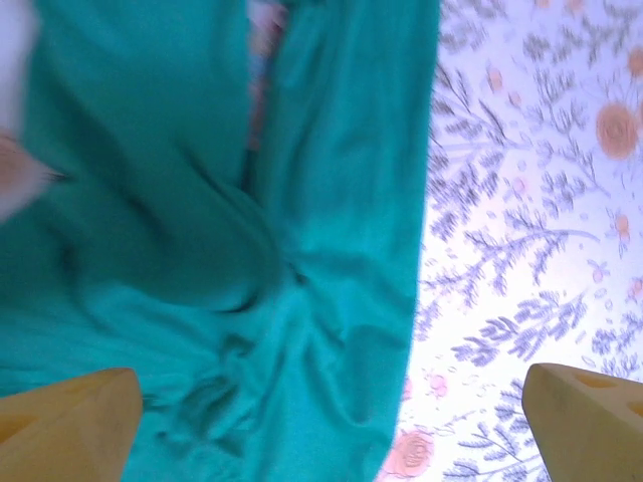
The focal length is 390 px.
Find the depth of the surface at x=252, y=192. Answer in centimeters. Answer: 18.9
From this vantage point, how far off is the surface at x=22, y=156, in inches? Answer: 6.5
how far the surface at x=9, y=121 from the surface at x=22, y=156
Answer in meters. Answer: 0.015
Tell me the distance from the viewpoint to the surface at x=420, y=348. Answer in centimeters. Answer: 22.2
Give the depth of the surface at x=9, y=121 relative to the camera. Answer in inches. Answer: 6.4
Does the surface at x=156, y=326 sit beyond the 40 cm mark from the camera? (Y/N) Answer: N
